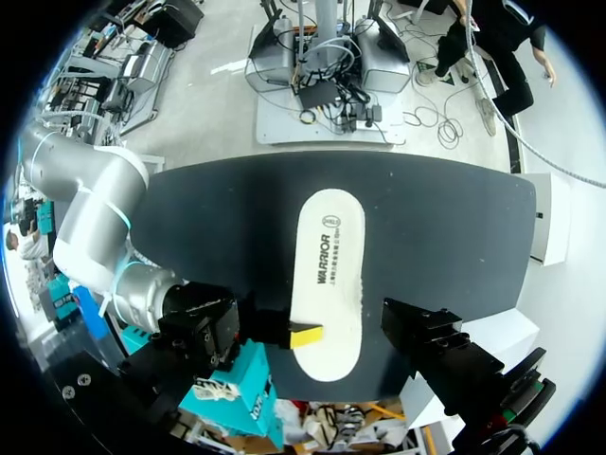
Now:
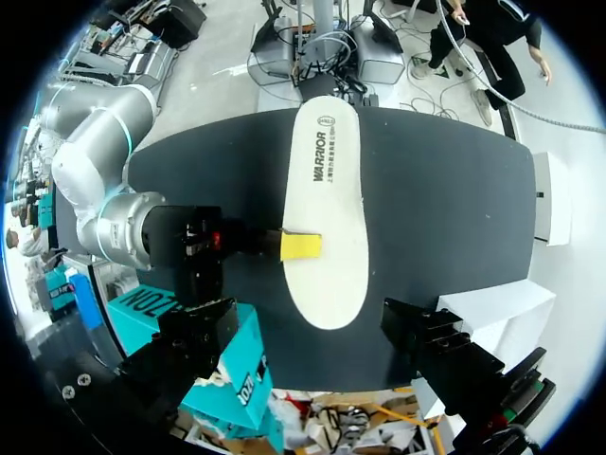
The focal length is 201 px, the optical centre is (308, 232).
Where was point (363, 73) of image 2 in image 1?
[366, 82]
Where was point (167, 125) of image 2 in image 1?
[164, 130]
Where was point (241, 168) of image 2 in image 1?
[244, 217]
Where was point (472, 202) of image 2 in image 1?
[468, 248]
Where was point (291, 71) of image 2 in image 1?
[291, 79]
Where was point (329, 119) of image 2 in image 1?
[335, 220]
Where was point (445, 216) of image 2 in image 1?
[440, 264]
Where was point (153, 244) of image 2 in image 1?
hidden
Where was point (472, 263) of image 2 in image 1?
[462, 301]
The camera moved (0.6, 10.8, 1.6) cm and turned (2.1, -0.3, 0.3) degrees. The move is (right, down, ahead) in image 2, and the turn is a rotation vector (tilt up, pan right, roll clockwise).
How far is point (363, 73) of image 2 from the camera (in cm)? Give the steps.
Same point in image 1: (366, 82)
Lens distortion: too large to triangulate
Depth ≈ 77.8 cm
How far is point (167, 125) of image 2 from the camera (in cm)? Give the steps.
Same point in image 1: (164, 130)
Lens distortion: too large to triangulate
Depth ≈ 110.7 cm
